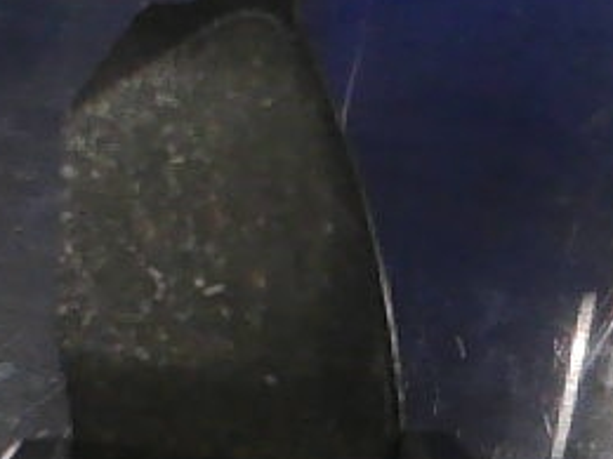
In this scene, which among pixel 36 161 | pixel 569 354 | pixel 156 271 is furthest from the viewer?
pixel 36 161

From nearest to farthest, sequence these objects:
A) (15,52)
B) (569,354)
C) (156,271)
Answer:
1. (156,271)
2. (569,354)
3. (15,52)

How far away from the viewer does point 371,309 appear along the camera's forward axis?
4.66 inches

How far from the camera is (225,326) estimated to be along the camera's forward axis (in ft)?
0.380

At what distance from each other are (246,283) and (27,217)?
0.238 m

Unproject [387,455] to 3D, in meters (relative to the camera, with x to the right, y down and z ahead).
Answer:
(0.008, 0.023, 0.117)

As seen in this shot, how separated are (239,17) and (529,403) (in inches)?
8.27

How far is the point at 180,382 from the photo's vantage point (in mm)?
115

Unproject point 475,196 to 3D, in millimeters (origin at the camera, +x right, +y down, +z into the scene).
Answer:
(48, -10, 340)

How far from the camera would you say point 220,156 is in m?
0.116

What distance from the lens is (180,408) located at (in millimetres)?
115

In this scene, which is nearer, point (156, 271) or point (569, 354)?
point (156, 271)

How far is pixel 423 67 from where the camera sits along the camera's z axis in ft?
1.205

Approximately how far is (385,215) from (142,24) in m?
0.221

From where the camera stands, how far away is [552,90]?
360 mm

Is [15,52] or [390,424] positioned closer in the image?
[390,424]

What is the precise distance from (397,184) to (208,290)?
0.753ft

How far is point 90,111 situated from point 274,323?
2.8 centimetres

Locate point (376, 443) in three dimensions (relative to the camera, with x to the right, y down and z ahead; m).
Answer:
(0.007, 0.021, 0.117)

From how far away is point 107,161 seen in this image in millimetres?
115

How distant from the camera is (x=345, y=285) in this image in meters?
0.118

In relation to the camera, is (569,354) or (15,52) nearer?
(569,354)
